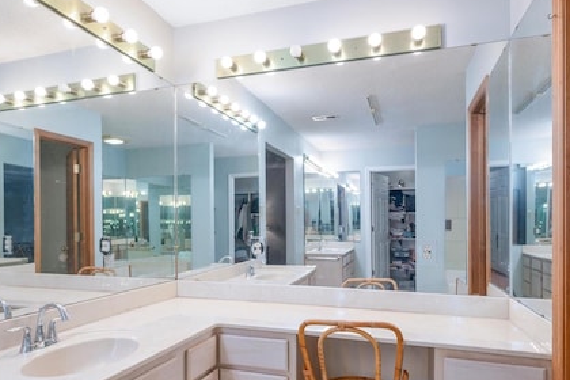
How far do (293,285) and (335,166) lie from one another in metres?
0.77

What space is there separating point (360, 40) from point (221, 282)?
1.65m

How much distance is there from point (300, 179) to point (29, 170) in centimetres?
156

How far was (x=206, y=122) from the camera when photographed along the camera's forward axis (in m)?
2.64

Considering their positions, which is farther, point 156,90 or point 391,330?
point 156,90

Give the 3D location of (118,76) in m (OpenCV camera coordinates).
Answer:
(-0.95, -0.64, 2.18)

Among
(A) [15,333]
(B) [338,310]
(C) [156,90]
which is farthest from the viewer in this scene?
(C) [156,90]

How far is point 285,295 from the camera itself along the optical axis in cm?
220

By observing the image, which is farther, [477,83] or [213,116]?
[213,116]

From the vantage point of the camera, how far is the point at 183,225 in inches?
98.9

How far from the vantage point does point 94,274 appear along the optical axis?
1.86 metres

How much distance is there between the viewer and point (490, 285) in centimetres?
194

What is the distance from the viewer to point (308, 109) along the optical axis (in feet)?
8.15

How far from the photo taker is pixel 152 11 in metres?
2.45

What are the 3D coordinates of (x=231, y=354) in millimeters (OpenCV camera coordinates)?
(-252, 770, 1694)

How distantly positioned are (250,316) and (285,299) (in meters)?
0.38

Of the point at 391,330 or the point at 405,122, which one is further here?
the point at 405,122

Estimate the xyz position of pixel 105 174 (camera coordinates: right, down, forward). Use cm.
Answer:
(-99, -8, 205)

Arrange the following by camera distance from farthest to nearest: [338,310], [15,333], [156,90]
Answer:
[156,90]
[338,310]
[15,333]

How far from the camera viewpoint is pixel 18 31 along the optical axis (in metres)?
1.59

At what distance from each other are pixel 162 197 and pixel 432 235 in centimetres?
163

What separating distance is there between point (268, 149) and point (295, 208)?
18.2 inches

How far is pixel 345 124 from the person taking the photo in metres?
2.41
